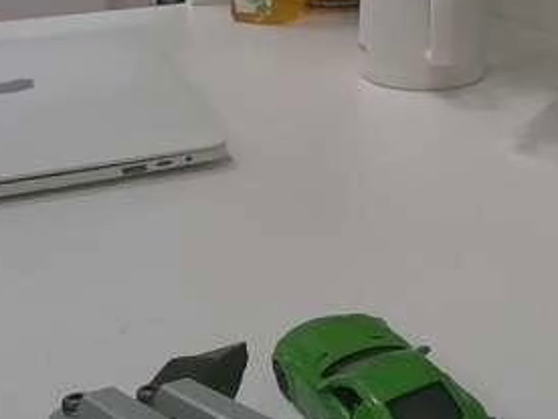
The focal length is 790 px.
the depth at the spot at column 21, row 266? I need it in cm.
approx. 33.8 cm
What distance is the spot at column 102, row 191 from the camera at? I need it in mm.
approx. 398 mm
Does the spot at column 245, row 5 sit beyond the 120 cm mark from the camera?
no
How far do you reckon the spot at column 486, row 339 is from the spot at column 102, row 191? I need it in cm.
approx. 21.0 cm
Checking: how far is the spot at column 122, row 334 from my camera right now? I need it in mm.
approx. 289 mm
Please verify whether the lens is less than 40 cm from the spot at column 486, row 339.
yes
